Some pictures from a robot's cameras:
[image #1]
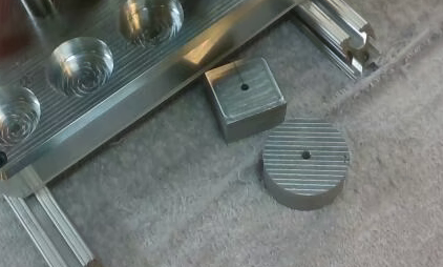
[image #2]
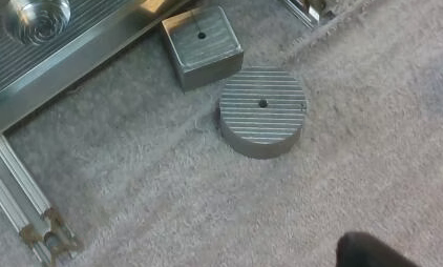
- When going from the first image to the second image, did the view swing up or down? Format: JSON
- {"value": "down"}
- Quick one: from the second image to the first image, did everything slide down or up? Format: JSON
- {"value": "down"}
